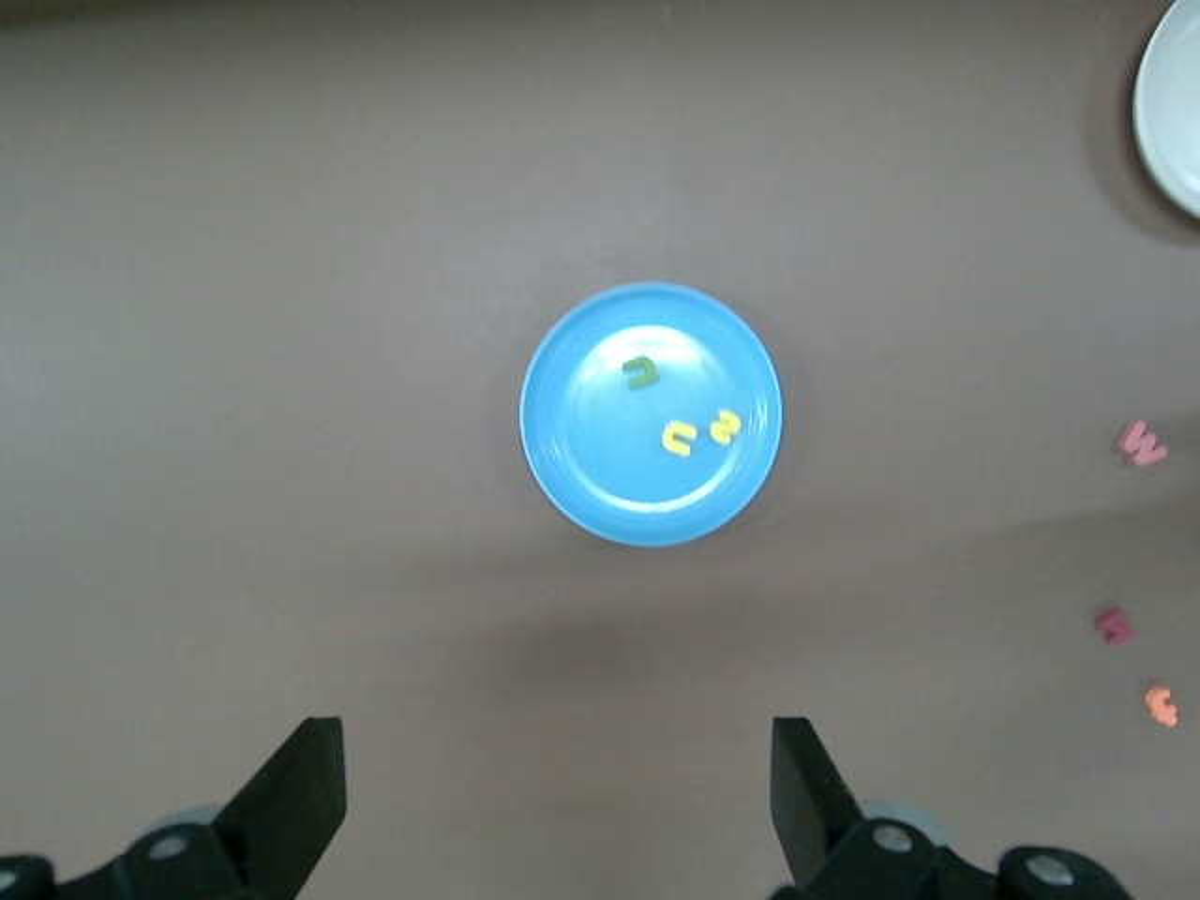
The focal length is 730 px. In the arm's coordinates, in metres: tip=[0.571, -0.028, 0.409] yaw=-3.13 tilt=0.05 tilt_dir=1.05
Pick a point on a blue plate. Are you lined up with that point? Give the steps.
Blue plate: pixel (597, 473)
Where the gripper would land: (605, 471)
Offset right in the picture ≈ -0.007 m
Offset up in the picture ≈ -0.001 m
Picture right, in the arm's axes = (cos(yaw), sin(yaw)) = (cos(-3.13), sin(-3.13)) = (-1.000, -0.012)
Picture up, in the arm's axes = (-sin(yaw), cos(yaw)) = (0.012, -1.000)
Move = offset right × picture right + offset up × picture up = -0.007 × (-1.000, -0.012) + (-0.001) × (0.012, -1.000) = (0.007, 0.001) m
Goal = tip + move = (0.571, -0.028) + (0.007, 0.001) = (0.578, -0.027) m
Length of the move = √(0.007² + 0.001²) = 0.007 m
Lined up (within 0.02 m)? 0.007 < 0.02, so yes
